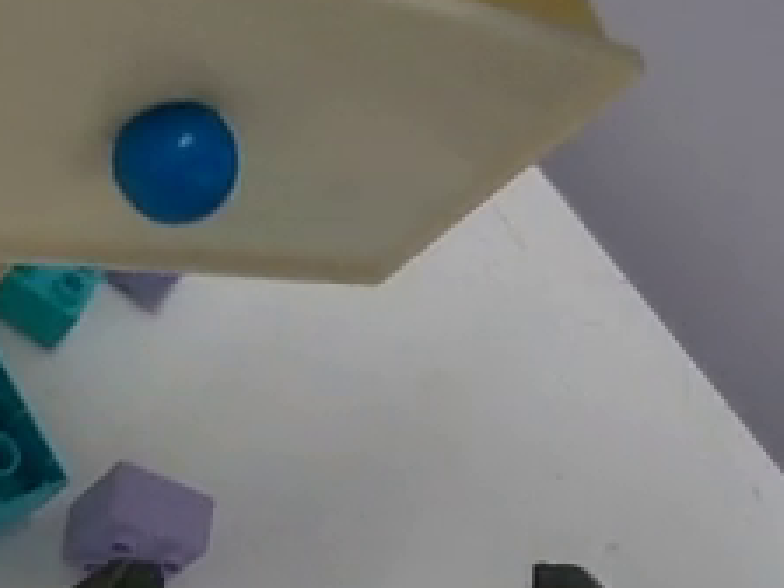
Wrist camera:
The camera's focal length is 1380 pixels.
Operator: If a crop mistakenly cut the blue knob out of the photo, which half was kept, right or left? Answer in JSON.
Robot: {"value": "right"}
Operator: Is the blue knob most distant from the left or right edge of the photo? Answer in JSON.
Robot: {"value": "right"}
